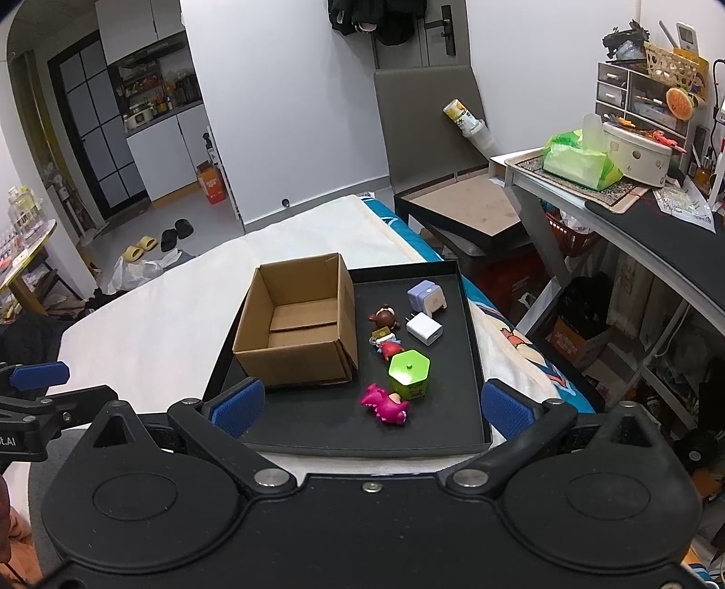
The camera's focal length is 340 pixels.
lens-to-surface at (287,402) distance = 48.4 cm
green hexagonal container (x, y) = (409,374)
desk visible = yes
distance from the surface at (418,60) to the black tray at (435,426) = 143.6 cm
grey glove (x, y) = not in frame
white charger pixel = (424,328)
